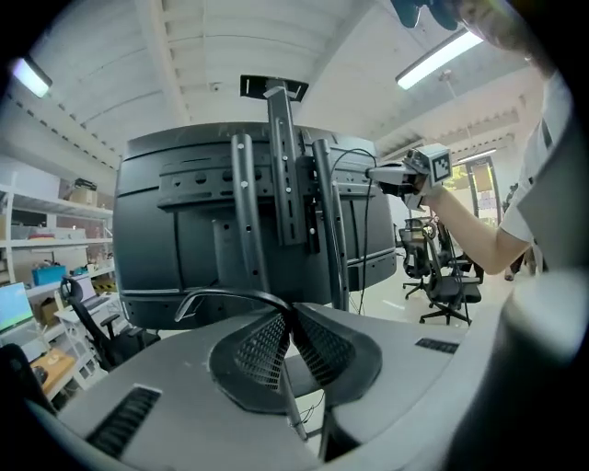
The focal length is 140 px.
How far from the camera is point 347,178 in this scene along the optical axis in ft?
1.358

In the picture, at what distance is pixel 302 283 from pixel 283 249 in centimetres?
11.9

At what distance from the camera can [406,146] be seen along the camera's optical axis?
2.575 metres

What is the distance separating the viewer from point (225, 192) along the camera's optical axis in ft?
1.002

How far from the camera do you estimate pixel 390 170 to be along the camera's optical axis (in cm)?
23.7

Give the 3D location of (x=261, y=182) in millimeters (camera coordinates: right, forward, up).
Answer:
(-77, 332, 126)

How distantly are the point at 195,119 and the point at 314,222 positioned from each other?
2.257 m

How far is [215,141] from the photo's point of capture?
0.381 meters

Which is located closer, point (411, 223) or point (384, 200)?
point (384, 200)

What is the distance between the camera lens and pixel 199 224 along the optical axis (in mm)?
353

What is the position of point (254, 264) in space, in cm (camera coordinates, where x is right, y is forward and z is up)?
(-7.8, 27.4, -6.6)

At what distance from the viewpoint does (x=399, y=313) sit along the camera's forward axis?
5.047 ft

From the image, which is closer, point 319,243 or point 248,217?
point 248,217

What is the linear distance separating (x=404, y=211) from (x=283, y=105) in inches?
209.16

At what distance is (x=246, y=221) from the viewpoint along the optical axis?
0.273m

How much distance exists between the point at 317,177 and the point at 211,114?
2.093 metres

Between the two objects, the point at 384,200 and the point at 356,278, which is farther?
the point at 384,200

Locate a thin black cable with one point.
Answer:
(231, 294)
